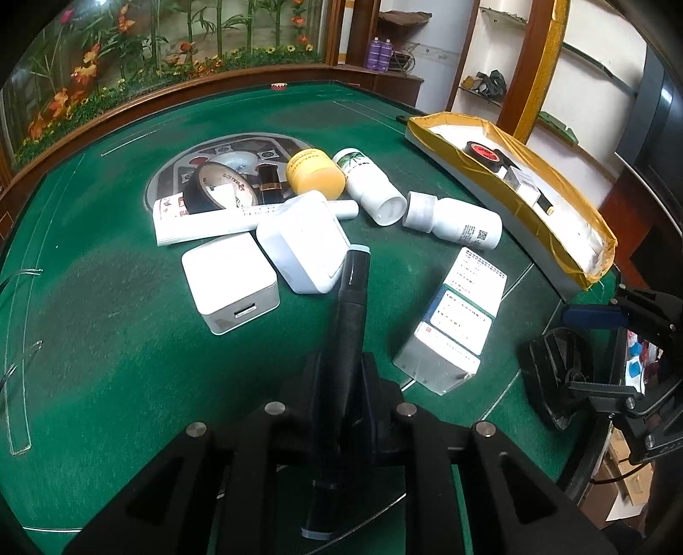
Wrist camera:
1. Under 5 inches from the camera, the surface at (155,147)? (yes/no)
no
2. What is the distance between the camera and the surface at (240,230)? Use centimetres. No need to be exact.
That's 14 centimetres.
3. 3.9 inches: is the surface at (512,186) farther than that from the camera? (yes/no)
yes
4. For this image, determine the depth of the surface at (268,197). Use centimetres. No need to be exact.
Around 18 centimetres.
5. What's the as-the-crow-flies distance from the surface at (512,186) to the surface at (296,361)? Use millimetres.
About 290 millimetres apart.
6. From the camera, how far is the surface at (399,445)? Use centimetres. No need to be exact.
About 7 centimetres.
